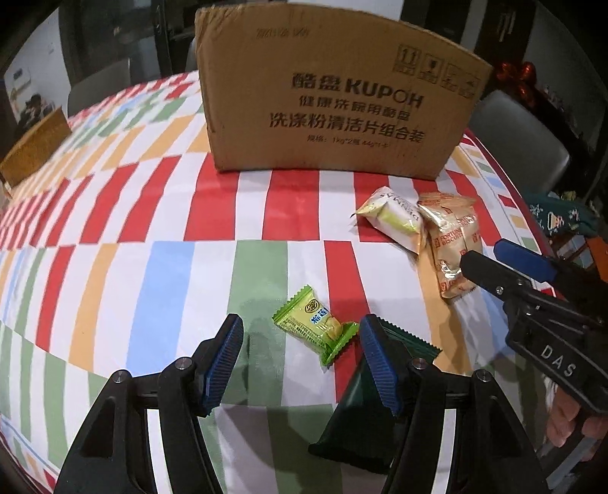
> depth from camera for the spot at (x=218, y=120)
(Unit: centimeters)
15.0cm
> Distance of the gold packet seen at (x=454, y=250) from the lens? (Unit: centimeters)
14.1cm
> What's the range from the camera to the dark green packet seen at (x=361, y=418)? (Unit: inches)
4.1in
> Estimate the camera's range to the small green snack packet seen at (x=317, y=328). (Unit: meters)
0.124m
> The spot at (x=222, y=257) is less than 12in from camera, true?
yes
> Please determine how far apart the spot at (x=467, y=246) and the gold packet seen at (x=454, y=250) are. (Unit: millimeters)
14mm
